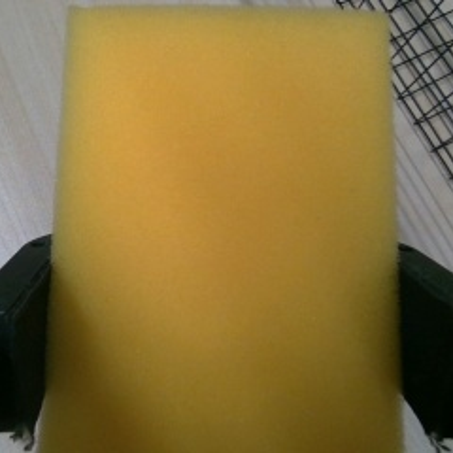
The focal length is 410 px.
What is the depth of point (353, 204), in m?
0.076
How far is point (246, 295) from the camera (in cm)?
7.5
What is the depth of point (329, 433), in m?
0.075
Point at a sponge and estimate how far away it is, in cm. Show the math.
Pixel: (227, 234)
Endpoints: (55, 230), (395, 230)
Size in the image = 395 - 55 = 340 px
Actual size: about 6.5 cm
Depth = focal length * actual size / size in the image = 410 * 6.5 / 340 = 7.8 cm
